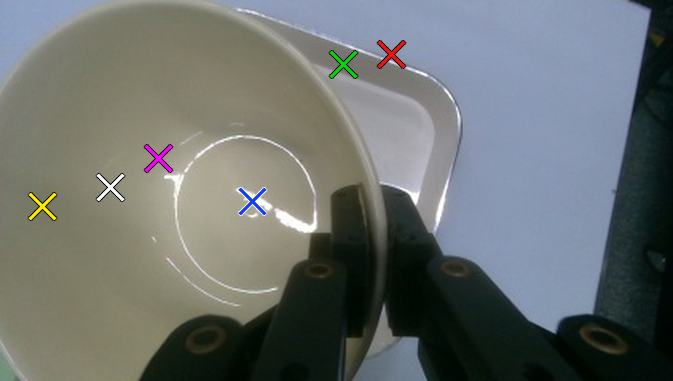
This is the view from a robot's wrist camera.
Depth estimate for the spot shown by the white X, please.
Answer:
14.9 cm.
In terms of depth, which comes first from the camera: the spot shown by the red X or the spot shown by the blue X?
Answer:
The spot shown by the blue X.
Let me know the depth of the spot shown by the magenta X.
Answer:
16.1 cm.
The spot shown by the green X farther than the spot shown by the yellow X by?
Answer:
6.3 cm.
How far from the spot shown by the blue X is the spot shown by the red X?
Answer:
11.4 cm.
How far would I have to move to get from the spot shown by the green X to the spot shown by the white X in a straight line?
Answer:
12.9 cm.
